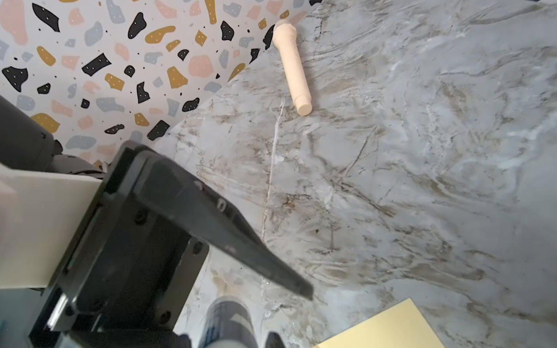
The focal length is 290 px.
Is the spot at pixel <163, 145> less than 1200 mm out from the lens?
yes
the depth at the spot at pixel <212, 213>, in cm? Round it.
I'd say 11 cm.
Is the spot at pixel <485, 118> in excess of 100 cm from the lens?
no
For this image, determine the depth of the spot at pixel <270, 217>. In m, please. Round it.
Roughly 0.44 m.
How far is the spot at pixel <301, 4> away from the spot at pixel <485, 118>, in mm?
Close to 489 mm.
